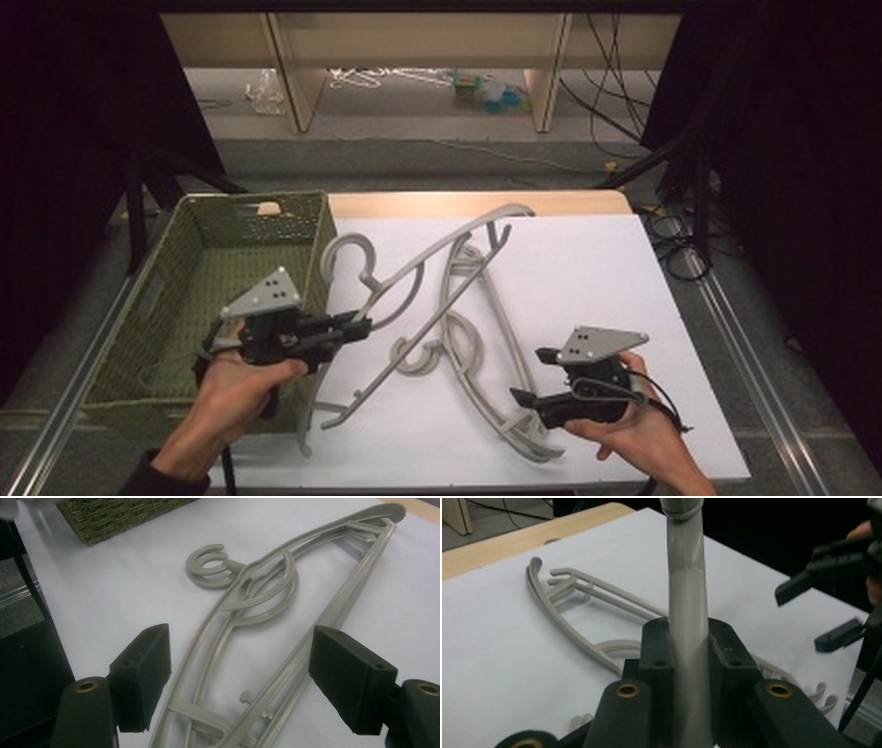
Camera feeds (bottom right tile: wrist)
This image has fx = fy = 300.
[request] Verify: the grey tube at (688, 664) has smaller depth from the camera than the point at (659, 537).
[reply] yes
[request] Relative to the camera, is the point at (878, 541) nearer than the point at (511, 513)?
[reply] yes
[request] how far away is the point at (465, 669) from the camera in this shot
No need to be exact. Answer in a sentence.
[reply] The z-distance from the camera to the point at (465, 669) is 0.31 meters.
